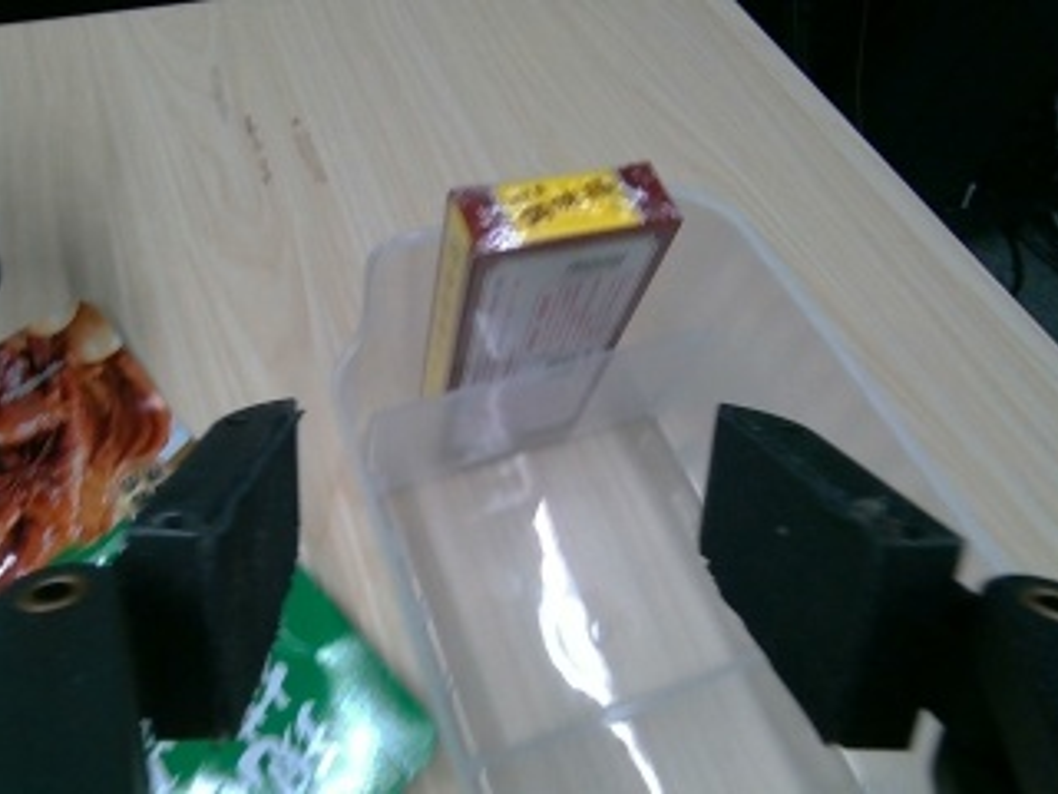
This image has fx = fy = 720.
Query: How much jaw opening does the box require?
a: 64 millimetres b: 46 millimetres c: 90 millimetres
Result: a
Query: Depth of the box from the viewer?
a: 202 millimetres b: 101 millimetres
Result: a
